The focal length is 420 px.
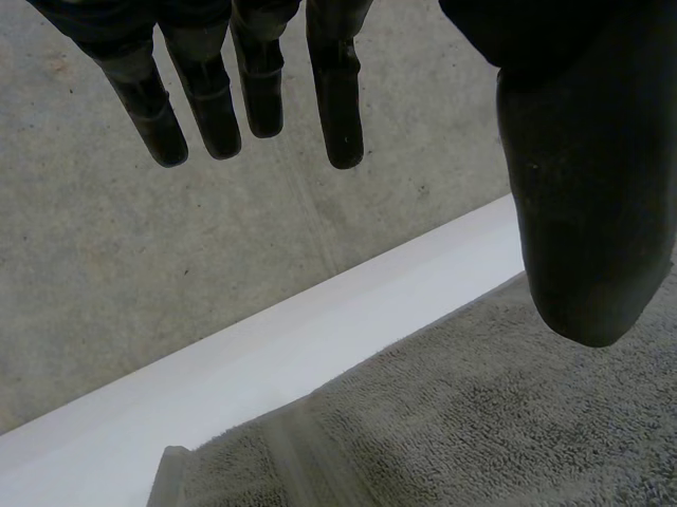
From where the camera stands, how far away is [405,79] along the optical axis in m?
0.716

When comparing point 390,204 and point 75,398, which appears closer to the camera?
point 75,398

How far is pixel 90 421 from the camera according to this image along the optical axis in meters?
0.464

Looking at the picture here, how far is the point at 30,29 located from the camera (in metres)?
0.512

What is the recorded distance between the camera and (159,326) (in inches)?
23.00

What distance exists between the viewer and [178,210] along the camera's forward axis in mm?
587

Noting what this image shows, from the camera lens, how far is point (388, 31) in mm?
700

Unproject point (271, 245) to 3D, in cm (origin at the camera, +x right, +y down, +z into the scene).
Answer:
(-10.5, -1.8, 64.0)

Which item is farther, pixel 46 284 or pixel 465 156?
pixel 465 156

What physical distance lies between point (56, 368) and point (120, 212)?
8.67 inches

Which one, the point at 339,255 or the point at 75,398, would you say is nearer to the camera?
the point at 75,398

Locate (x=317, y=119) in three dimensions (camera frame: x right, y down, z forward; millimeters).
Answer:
(-34, -218, 659)

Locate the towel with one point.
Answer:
(476, 421)

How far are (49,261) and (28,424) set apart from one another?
209mm

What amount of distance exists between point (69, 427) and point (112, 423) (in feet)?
0.235

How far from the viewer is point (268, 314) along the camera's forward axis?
2.003 ft

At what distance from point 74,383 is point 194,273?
0.692 ft

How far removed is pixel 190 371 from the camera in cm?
50.3
